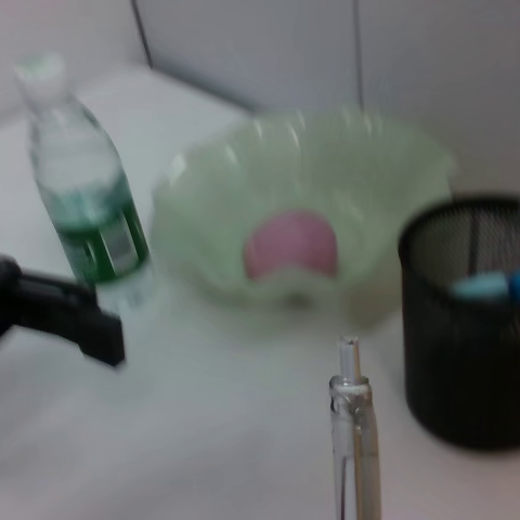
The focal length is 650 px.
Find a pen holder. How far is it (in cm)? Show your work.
Pixel: (475, 359)
Opposite edges: (466, 194), (466, 447)
Size in pixels = 447 − 194 = 253 px
Real size ≈ 13.0 cm
Depth = focal length × real size ÷ size in pixels = 650 × 13.0 ÷ 253 = 33.4 cm
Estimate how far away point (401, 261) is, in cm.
31.1
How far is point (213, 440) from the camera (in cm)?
38.3
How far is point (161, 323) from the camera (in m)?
0.471
